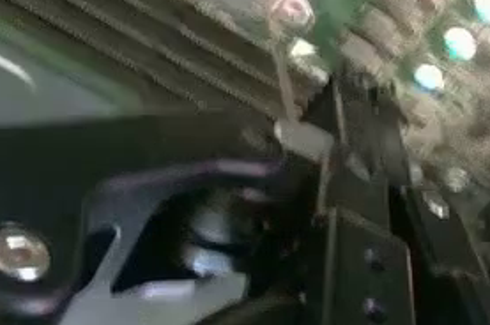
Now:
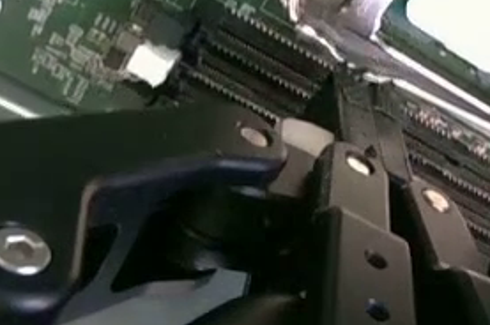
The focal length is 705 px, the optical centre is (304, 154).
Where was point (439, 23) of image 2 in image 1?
out of view
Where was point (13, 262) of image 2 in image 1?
on the gripper
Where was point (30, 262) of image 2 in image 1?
on the gripper
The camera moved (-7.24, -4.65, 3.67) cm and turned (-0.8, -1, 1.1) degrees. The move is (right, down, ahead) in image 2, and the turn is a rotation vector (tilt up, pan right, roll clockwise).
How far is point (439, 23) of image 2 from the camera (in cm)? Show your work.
Match in image 1: out of view, so can't triangulate
Depth ≈ 15.2 cm
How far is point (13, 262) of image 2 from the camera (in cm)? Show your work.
Match in image 1: it moves with the camera, so can't triangulate
Depth ≈ 6.8 cm
